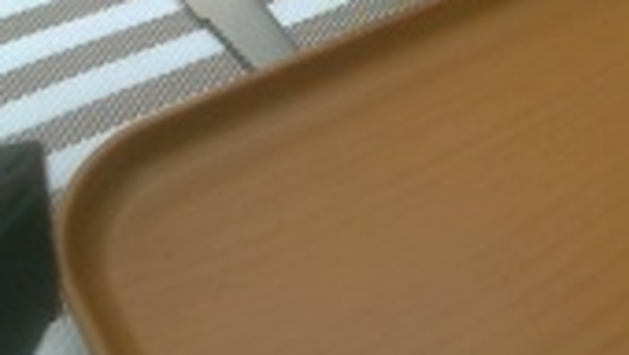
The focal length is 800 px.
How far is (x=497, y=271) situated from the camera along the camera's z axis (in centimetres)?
18.3

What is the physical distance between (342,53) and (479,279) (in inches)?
2.77

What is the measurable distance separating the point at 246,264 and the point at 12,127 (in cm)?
7.4

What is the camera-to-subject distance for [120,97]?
21.4 centimetres

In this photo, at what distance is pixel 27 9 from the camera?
233 mm

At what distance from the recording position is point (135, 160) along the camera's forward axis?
0.628ft

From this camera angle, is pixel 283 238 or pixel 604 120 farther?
pixel 604 120

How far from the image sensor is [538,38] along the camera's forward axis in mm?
229

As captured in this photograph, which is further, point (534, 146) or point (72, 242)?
point (534, 146)

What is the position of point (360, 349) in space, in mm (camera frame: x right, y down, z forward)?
(10, 36, 171)

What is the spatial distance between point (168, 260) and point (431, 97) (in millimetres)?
82

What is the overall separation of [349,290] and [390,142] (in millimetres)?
43

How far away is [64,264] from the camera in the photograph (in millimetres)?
172

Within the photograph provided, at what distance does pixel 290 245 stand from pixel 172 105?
0.05 m

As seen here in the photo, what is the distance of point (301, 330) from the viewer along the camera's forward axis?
17.2 centimetres

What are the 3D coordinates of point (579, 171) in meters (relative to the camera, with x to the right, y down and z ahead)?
(0.067, -0.002, 0.201)

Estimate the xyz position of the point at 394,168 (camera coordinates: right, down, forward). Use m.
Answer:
(0.020, -0.003, 0.199)

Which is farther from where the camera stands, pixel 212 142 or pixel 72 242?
pixel 212 142

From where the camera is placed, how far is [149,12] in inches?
9.24

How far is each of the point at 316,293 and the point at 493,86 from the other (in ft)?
0.26

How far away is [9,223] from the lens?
0.267 feet
